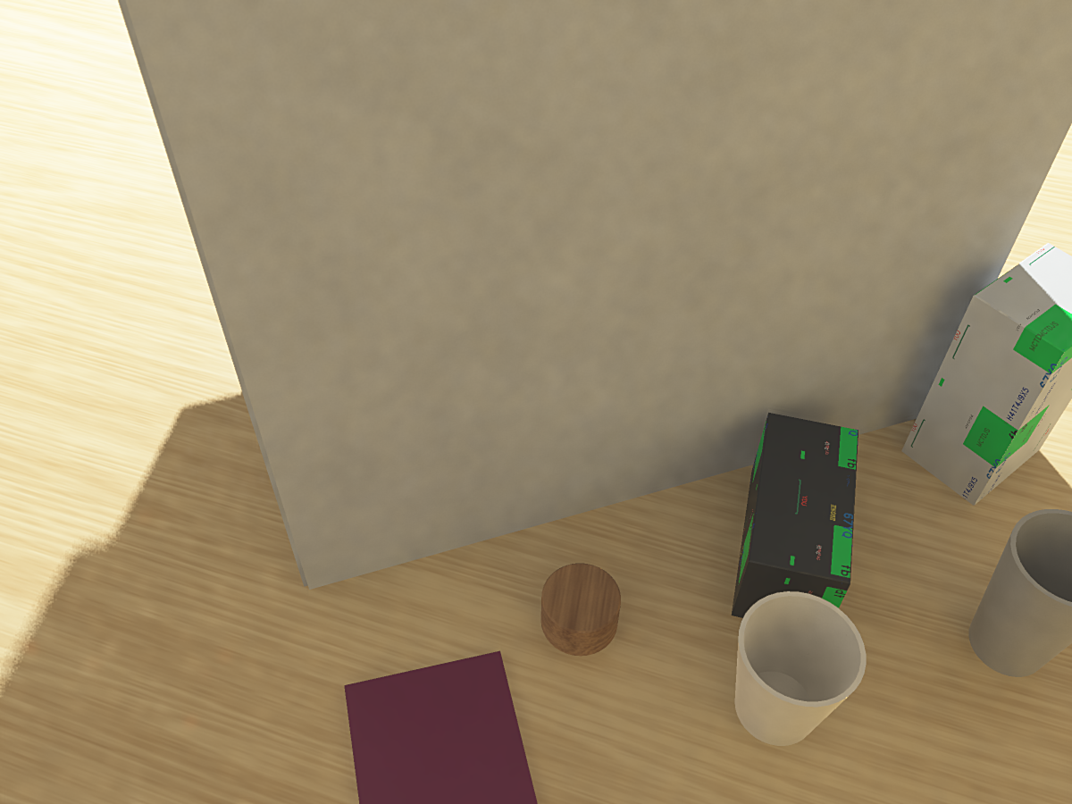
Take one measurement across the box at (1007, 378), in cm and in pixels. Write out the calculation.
Real span ~ 18.5 cm
Edges: (955, 492), (1066, 252)
Span in pixels = sqrt((1066 - 955)**2 + (492 - 252)**2) = 264 px
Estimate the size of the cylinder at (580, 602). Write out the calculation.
Real span ~ 5.8 cm
Edges: (579, 655), (582, 564)
Span in pixels = sqrt((582 - 579)**2 + (655 - 564)**2) = 91 px
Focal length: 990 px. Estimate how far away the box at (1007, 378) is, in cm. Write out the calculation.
Distance = focal length * real span / span in pixels = 990 * 18.5 / 264 = 69.4 cm
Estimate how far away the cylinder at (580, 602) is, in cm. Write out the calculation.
Distance = focal length * real span / span in pixels = 990 * 5.8 / 91 = 63.1 cm
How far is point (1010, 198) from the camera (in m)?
0.622
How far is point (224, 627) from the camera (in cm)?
65.7
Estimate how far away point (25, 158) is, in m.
1.002
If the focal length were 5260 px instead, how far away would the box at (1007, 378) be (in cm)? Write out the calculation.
Distance = focal length * real span / span in pixels = 5260 * 18.5 / 264 = 368.6 cm
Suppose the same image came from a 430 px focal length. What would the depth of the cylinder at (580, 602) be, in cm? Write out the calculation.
Distance = focal length * real span / span in pixels = 430 * 5.8 / 91 = 27.4 cm
